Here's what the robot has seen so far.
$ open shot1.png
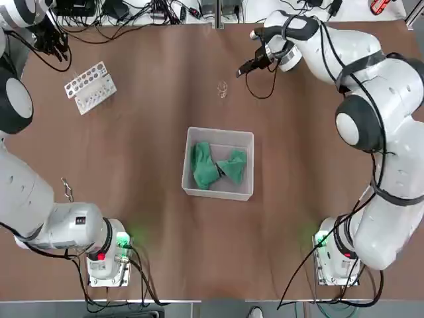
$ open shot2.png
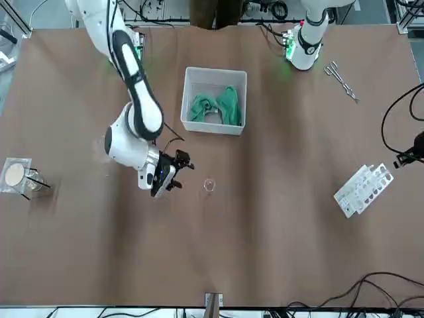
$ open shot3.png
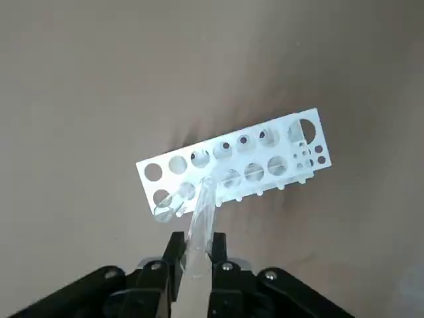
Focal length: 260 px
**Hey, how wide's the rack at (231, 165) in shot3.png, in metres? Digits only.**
0.080

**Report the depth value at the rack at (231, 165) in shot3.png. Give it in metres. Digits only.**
0.303

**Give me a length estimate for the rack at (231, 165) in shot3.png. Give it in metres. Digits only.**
0.221

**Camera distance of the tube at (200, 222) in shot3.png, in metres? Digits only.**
0.160

